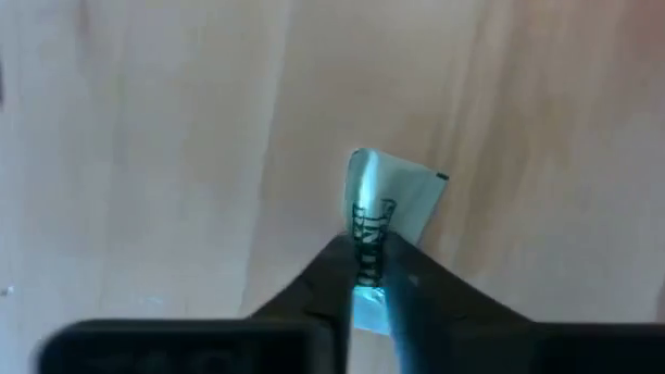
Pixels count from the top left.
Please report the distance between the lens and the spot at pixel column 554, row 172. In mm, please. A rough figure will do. around 95 millimeters
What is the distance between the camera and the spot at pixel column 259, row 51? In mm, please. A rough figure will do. around 89 millimeters
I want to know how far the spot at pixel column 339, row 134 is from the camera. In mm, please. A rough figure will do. around 93 millimeters
